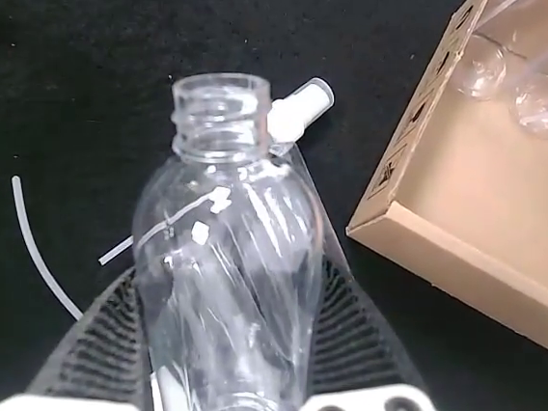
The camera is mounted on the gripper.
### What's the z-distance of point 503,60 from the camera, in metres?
The camera is 0.244 m from point 503,60.

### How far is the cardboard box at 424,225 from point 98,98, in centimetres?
The distance is about 16.2 cm.

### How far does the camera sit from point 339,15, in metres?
Depth: 0.234 m.

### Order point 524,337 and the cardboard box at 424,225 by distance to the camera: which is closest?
The cardboard box at 424,225 is nearer the lens.

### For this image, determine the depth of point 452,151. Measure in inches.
9.1 in or so.

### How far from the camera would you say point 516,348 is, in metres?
Roughly 0.212 m.

